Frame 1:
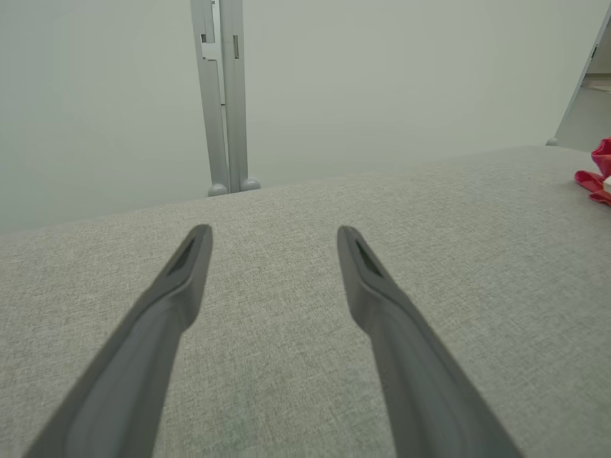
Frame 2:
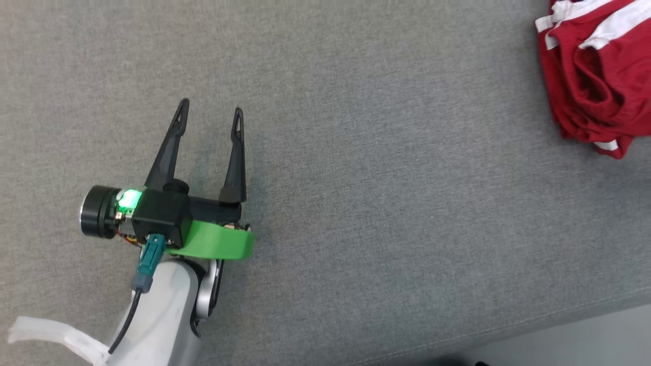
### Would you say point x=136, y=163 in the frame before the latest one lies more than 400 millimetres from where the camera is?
Yes.

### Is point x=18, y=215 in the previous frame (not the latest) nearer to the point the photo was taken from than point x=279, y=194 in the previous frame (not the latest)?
No.

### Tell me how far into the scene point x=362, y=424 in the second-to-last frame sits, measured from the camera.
It's roughly 135 millimetres from the lens.

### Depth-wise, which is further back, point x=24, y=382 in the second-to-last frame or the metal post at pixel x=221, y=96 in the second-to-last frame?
It would be the metal post at pixel x=221, y=96 in the second-to-last frame.

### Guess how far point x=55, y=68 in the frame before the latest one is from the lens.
Approximately 397 millimetres.

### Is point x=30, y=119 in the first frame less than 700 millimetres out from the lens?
Yes.

